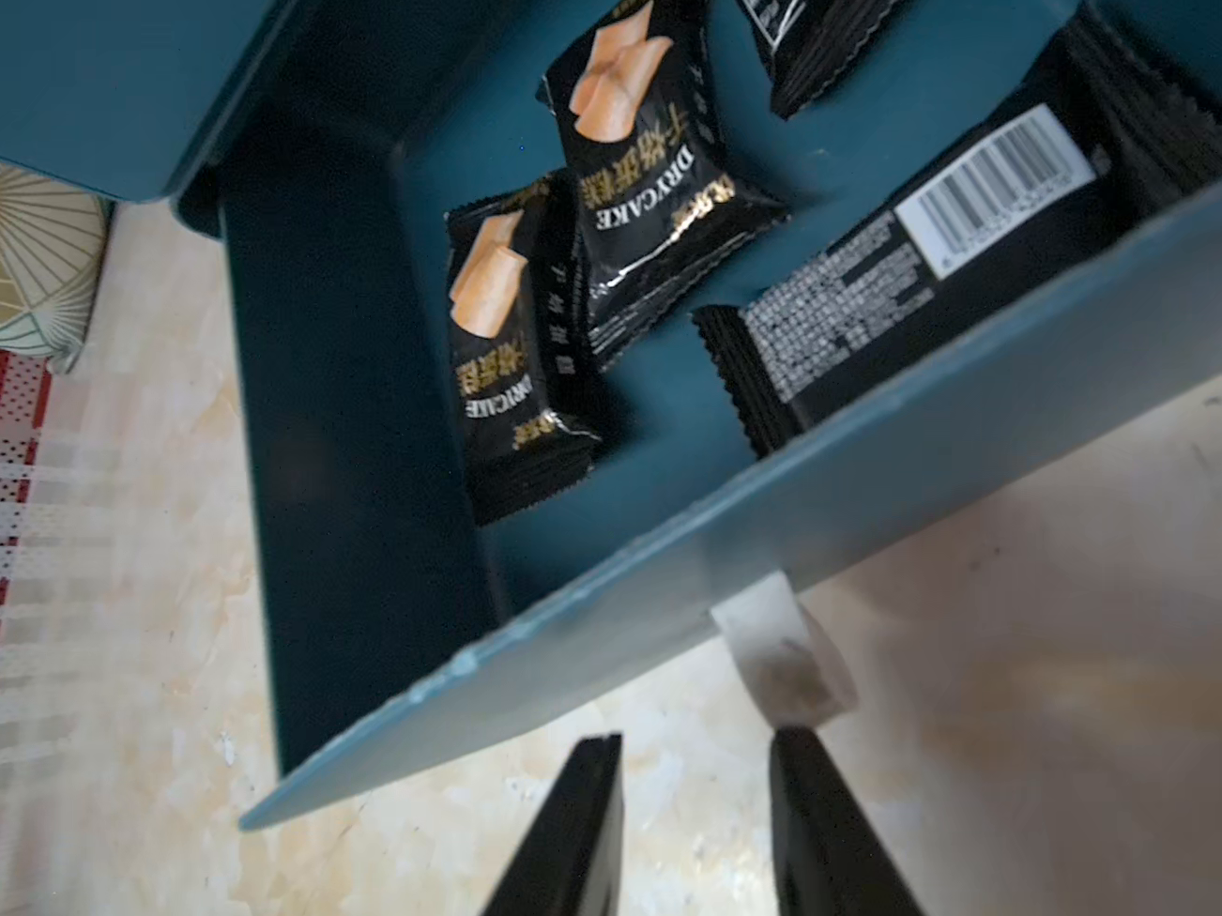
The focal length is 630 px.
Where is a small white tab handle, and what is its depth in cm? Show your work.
Position in the image: (786, 660)
Edges: (741, 682), (825, 633)
Span in the image = √((825 - 741)² + (682 - 633)²) = 97 px
Actual span ≈ 1.4 cm
Depth = focal length · actual span / span in the image = 630 · 1.4 / 97 = 9.1 cm
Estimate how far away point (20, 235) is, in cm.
43.7
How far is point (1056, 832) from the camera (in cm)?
10.2
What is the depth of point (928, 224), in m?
0.11
